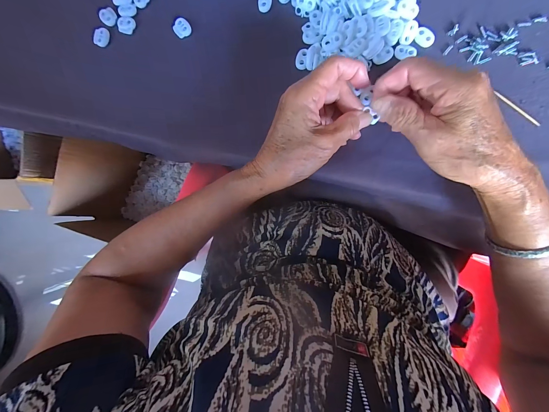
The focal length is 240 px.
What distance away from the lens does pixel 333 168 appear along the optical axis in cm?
28.1

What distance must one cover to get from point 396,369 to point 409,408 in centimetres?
2.4

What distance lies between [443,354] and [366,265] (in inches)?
3.53

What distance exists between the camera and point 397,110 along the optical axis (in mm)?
202

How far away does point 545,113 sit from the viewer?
254mm

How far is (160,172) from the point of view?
2.572ft

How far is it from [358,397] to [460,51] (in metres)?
0.340

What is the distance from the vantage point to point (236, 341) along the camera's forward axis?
6.60 inches

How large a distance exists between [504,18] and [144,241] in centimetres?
44.4

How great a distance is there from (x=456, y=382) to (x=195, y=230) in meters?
0.244

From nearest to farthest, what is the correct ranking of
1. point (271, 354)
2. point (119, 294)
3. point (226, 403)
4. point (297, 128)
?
point (226, 403)
point (271, 354)
point (297, 128)
point (119, 294)

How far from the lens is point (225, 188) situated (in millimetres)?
229

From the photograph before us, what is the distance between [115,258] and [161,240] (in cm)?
5.9

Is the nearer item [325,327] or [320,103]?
[325,327]

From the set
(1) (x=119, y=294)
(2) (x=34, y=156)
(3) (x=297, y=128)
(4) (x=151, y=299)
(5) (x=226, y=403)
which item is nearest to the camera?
(5) (x=226, y=403)

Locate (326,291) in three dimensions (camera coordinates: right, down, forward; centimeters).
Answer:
(4.5, 7.5, 21.4)

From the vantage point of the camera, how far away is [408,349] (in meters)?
0.187

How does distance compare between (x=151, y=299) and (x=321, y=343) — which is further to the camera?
(x=151, y=299)

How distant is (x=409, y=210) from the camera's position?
31.8 centimetres

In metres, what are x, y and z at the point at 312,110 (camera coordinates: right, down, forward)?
(0.032, -0.081, 0.208)

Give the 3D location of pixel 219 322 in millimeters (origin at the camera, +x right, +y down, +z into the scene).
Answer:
(-41, 87, 183)

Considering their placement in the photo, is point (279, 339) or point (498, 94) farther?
point (498, 94)

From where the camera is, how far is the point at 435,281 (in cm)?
34.2
